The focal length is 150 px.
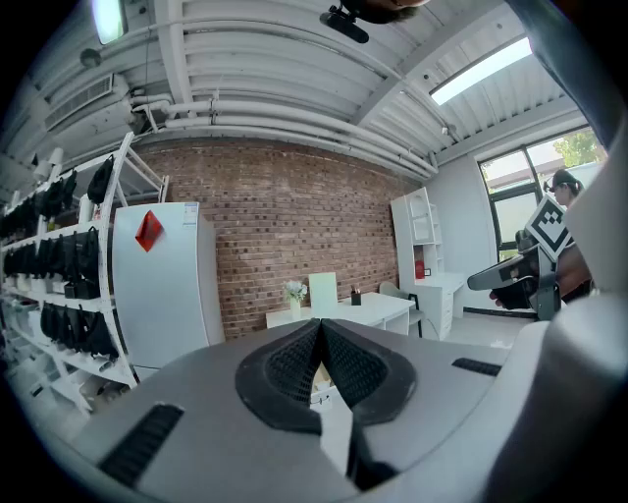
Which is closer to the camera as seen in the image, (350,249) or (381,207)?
(350,249)

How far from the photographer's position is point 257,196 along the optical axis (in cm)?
120.1

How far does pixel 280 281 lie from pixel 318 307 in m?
0.403

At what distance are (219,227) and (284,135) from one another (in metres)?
1.028

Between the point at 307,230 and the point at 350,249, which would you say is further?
the point at 350,249

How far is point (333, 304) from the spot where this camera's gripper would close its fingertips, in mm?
1224

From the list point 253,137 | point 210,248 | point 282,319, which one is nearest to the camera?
point 210,248

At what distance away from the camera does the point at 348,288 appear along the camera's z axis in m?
1.535

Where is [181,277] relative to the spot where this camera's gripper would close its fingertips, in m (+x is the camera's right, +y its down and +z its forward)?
(-0.594, 0.059, 0.397)

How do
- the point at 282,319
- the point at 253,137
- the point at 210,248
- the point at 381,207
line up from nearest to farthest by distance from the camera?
1. the point at 210,248
2. the point at 282,319
3. the point at 253,137
4. the point at 381,207

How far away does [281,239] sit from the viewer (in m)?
1.274

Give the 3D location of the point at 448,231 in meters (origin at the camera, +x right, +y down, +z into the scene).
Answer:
(2.265, -0.349, 2.014)

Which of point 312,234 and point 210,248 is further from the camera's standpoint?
point 312,234

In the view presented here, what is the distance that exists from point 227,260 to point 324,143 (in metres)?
1.484

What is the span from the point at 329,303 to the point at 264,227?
864 millimetres

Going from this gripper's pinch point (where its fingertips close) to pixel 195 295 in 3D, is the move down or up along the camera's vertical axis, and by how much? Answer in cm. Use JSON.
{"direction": "down", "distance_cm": 13.8}

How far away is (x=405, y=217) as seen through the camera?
1.633m

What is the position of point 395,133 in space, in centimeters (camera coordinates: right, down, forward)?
(109.1, -162.5, 155.6)

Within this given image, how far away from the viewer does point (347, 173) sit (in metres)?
1.625

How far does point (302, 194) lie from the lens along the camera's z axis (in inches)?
54.18

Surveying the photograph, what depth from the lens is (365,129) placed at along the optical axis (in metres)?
1.510

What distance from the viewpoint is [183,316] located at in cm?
49.5

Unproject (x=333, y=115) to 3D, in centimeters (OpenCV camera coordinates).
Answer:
(19.6, -157.0, 134.0)

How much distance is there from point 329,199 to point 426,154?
2268mm

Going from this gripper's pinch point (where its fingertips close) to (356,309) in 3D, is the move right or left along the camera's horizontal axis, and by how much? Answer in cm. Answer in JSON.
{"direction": "right", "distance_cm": 31.8}

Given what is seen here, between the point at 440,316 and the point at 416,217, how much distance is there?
1.154 metres

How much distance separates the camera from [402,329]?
1.112 metres
